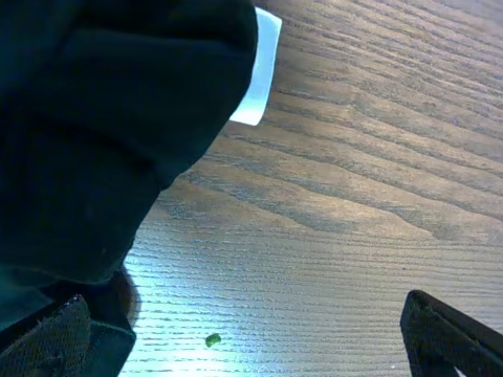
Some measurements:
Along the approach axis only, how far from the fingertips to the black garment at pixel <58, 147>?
1.8 inches
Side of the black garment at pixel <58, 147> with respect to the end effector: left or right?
left
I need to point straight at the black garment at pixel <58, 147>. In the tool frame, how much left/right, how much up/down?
left: 2.5 inches, up: 1.3 inches
